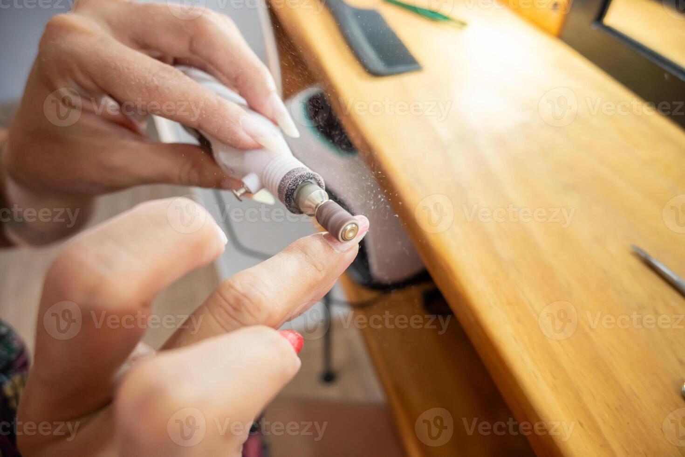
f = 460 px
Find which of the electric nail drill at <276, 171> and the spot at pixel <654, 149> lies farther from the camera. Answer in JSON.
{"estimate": "spot at pixel <654, 149>"}
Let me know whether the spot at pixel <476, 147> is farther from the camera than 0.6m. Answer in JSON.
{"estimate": false}
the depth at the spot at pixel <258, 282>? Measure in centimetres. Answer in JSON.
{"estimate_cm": 16.1}
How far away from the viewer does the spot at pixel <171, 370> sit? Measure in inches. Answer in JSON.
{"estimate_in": 4.8}
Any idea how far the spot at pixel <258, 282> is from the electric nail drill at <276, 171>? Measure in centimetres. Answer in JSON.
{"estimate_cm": 6.0}
